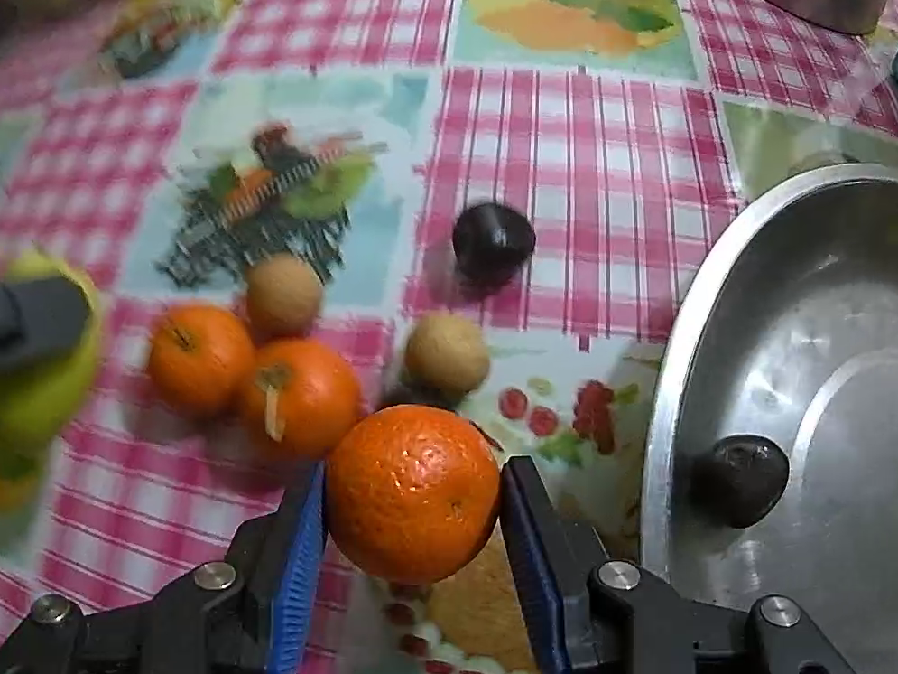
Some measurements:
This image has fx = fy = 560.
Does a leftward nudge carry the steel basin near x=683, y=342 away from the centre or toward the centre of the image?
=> Toward the centre
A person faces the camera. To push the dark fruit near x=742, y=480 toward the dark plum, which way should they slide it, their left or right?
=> Right
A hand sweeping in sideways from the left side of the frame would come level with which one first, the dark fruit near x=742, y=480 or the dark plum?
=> The dark plum
